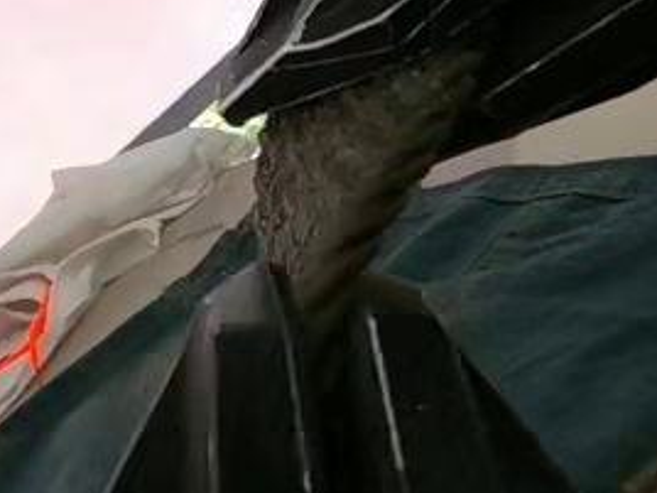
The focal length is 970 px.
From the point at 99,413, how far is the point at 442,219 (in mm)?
186

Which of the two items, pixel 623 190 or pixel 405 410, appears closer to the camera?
pixel 405 410

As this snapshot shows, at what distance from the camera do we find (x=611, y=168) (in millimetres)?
391

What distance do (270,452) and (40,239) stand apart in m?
0.64

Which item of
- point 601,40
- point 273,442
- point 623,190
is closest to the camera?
point 273,442

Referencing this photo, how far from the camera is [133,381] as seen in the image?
47.3 cm

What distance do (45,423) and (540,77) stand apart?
44.0 centimetres

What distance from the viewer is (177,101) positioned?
3.547 ft

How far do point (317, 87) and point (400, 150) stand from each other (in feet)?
0.04

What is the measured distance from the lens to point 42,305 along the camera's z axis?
24.23 inches

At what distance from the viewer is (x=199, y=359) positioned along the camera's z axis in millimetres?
73

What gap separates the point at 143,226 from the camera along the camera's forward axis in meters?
0.67

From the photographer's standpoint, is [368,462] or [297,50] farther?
[297,50]

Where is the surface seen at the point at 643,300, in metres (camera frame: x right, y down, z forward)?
(0.097, 0.017, 0.313)

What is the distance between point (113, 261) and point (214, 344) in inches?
23.68

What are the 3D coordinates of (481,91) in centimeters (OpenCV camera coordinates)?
(1.4, -1.4, 9.3)

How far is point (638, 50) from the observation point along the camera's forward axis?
0.288ft

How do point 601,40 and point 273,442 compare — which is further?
point 601,40

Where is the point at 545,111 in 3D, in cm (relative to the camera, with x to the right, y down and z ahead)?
(2.0, -1.3, 9.5)

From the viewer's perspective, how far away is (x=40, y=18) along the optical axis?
0.98m

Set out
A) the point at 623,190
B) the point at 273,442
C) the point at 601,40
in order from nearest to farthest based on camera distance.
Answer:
the point at 273,442 → the point at 601,40 → the point at 623,190

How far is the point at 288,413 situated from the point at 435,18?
39 mm

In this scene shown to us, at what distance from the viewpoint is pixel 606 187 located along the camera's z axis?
0.38 meters
